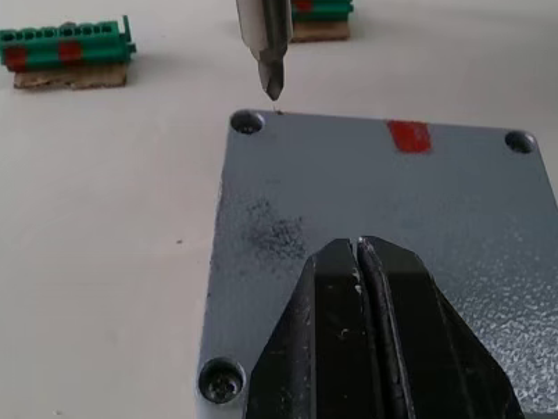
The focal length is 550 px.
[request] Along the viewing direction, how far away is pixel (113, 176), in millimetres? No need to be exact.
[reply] About 194 millimetres
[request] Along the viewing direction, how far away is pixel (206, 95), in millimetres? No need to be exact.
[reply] About 221 millimetres
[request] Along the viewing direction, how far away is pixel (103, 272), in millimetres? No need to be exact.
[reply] About 171 millimetres
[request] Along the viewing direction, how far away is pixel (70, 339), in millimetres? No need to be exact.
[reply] About 158 millimetres
